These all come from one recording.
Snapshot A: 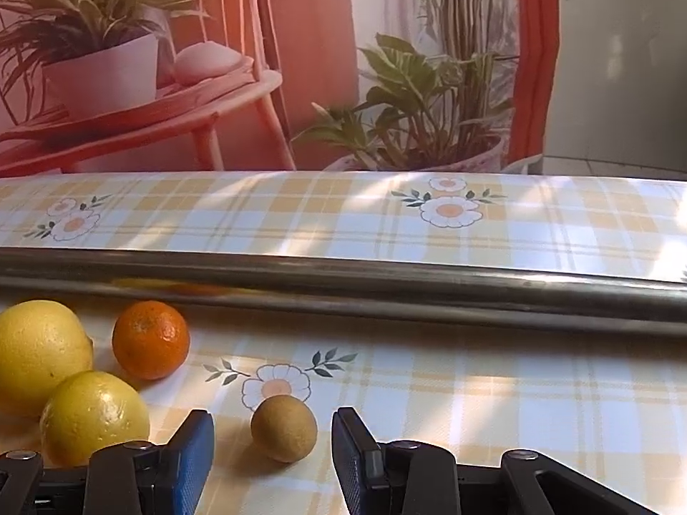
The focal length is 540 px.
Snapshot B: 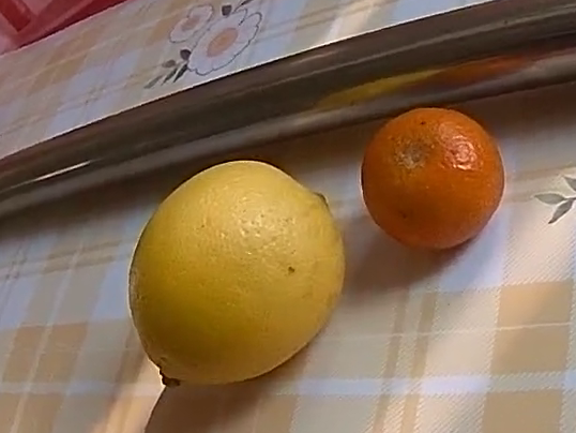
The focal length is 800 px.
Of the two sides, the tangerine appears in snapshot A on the left.
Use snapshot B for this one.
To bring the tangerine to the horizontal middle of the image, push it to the left.
